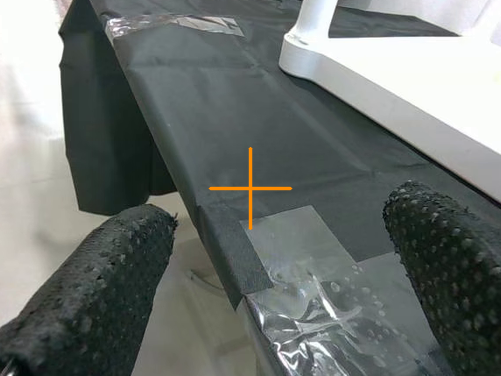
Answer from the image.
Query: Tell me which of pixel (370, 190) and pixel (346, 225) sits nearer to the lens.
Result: pixel (346, 225)
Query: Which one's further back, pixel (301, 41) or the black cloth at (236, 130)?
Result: pixel (301, 41)
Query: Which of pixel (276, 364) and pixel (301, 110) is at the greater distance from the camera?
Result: pixel (301, 110)
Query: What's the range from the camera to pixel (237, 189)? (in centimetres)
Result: 22.8
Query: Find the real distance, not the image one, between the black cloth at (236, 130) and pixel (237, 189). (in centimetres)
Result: 7.0
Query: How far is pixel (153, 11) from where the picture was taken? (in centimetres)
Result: 47.7
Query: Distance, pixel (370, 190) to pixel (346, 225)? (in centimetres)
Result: 5.0
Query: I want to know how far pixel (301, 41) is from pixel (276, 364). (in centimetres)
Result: 33.3
